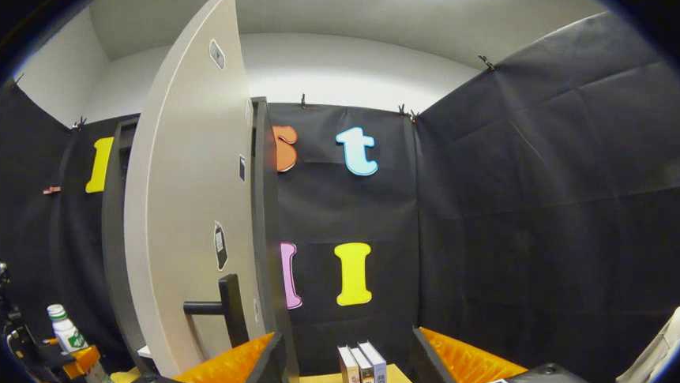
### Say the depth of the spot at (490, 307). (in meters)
0.72

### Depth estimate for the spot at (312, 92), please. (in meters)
1.34

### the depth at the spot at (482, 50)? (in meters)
1.70

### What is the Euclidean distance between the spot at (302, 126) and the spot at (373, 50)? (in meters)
1.04

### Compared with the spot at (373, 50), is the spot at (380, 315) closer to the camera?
Yes.

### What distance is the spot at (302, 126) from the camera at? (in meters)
1.23

